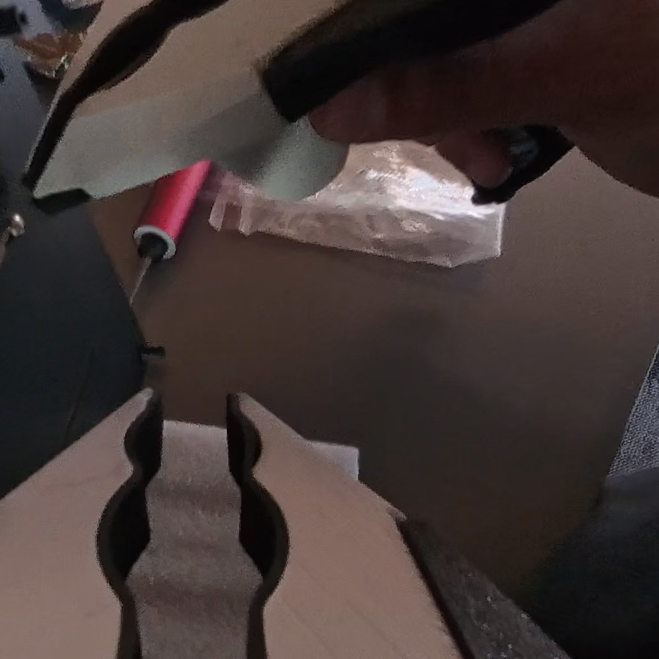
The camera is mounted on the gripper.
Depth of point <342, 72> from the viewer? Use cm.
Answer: ~13.1 cm
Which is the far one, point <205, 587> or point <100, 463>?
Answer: Point <205, 587>
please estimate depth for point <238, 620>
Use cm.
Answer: ~18.4 cm
